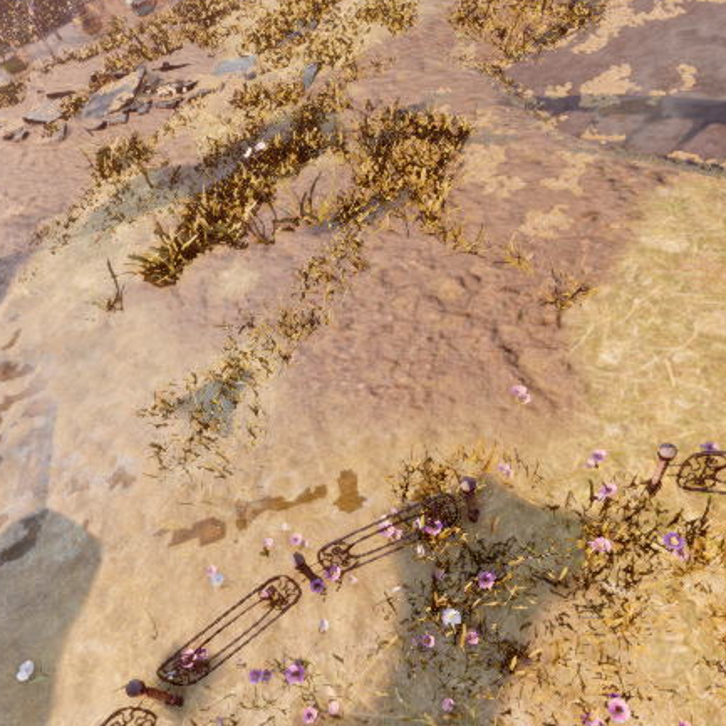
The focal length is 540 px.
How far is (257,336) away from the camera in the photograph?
933 centimetres

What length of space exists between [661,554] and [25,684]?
7589 millimetres

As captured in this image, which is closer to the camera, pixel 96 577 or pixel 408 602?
pixel 408 602

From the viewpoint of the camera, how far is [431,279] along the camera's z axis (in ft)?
30.1

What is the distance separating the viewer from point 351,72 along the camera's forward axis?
49.7 ft

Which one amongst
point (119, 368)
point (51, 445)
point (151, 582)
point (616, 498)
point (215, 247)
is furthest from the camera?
point (215, 247)

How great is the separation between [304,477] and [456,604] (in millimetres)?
2708

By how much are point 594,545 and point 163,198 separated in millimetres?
12171

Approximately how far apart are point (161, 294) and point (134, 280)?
991 millimetres

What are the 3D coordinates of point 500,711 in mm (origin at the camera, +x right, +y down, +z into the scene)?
(1351, 3439, 4962)

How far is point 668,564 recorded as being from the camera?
5423 mm

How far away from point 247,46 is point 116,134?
5.42 metres

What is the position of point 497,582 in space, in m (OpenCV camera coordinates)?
(1.43, 2.36, 5.54)

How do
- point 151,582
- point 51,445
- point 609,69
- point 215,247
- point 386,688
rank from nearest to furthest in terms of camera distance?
point 386,688, point 151,582, point 51,445, point 215,247, point 609,69

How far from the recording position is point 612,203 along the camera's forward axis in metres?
9.35

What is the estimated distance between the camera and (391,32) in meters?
15.7

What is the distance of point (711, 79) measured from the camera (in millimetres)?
11812

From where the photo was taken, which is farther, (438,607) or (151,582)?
(151,582)

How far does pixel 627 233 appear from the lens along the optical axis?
878cm

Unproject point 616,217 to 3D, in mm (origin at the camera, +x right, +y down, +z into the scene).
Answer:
(4128, -2327, 9111)

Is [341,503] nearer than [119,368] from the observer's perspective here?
Yes

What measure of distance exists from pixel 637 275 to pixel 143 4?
27.5m

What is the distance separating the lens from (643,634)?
4879 mm
